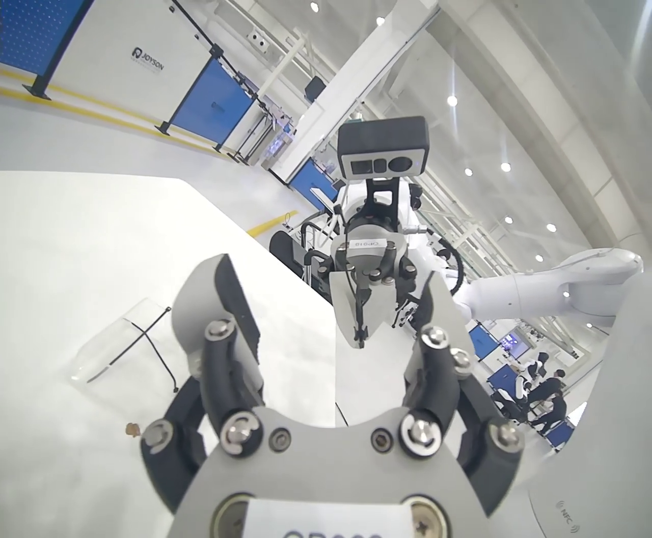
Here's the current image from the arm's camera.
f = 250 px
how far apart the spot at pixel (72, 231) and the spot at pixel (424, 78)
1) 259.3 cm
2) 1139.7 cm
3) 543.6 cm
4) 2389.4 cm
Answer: 3) 543.6 cm
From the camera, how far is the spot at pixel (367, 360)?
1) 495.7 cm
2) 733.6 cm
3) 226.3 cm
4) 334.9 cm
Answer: 3) 226.3 cm
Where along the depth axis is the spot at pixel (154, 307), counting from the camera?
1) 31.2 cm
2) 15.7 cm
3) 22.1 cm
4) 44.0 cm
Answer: 1) 31.2 cm
